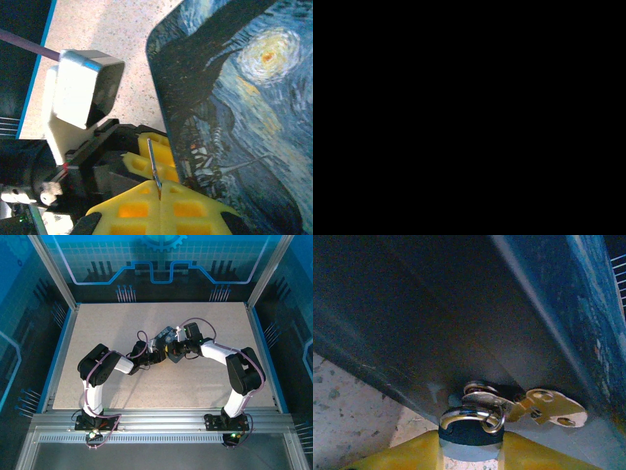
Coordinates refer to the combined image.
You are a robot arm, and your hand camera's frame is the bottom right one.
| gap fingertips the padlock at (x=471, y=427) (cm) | 1.3 |
